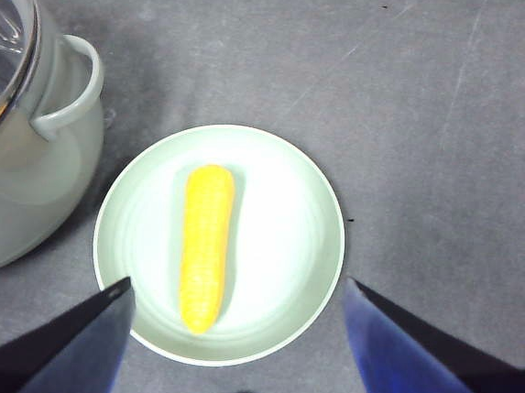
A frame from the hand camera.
Prompt: Longest visible extent of the corn located at (205,245)?
a. 64 millimetres b. 132 millimetres
Response: b

Prompt: i wonder if the corn located at (205,245) is wider than 10 millimetres
a. Yes b. No
Response: a

Prompt: Estimate the camera's range to the corn located at (205,245).
a. 69 millimetres b. 313 millimetres c. 32 millimetres d. 147 millimetres
Response: b

Prompt: Tell me the distance from the viewpoint to the plate located at (315,219).
a. 348 millimetres b. 668 millimetres
Response: a

